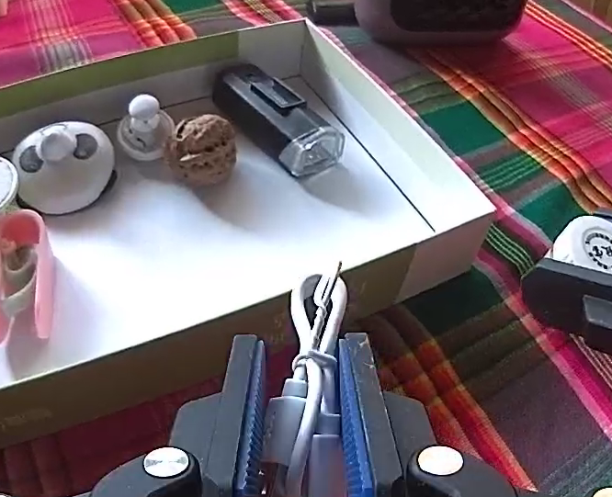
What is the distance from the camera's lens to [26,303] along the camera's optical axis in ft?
0.575

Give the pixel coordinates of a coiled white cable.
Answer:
(313, 365)

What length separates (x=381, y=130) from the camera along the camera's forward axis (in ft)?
0.795

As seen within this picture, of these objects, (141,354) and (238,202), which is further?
(238,202)

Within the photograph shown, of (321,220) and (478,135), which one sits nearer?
(321,220)

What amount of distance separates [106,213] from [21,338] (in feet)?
0.211

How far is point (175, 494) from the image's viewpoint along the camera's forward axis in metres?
0.075

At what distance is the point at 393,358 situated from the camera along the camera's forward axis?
7.51 inches

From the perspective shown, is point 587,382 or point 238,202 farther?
point 238,202

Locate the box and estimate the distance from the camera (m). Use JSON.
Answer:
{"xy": [447, 198], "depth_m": 0.216}

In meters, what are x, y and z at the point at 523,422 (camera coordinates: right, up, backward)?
(0.074, -0.060, -0.178)

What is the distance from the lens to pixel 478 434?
174 millimetres

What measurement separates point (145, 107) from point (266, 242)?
0.243 ft

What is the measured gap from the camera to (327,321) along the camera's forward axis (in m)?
0.125

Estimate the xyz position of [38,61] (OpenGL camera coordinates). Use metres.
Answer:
(-0.155, 0.106, -0.288)

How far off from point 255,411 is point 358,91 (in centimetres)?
18.4

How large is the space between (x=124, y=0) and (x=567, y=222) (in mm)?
316

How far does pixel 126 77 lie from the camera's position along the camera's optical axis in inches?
9.59

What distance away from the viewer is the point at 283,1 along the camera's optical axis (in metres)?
0.364
